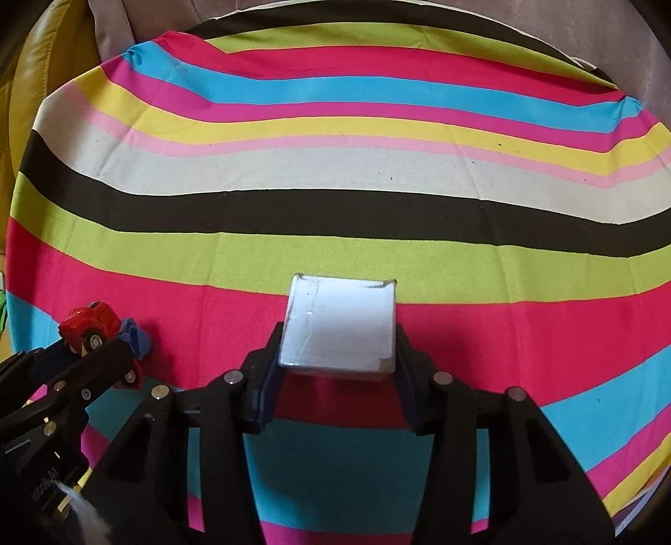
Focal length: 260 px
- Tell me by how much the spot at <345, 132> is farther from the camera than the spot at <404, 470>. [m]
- Looks like 0.14 metres.
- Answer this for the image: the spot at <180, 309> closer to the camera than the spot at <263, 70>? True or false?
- True
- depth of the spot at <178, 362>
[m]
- It's about 0.12 metres away.
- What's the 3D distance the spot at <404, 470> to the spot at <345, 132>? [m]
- approx 0.27 metres
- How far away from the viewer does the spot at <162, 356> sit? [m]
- Somewhere near 0.12 metres.
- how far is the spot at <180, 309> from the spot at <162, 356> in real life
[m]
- They're about 0.03 metres apart.
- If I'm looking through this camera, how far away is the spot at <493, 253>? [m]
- Its depth is about 0.15 metres.
